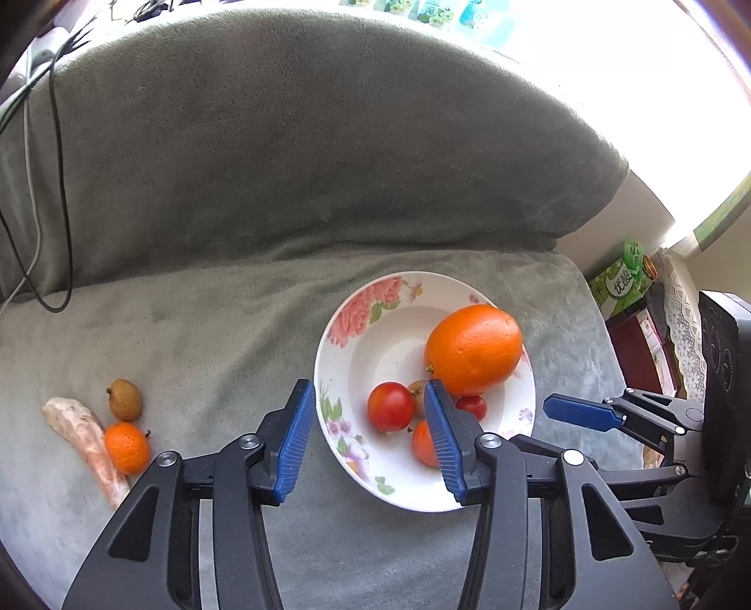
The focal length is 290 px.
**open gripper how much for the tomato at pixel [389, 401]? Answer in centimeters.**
3.1 cm

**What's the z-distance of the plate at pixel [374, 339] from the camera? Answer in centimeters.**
That's 21.1 cm.

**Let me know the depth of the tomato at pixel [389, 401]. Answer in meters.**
It's 0.176 m away.

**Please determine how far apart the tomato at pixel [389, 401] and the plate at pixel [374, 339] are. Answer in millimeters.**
They're about 51 mm apart.

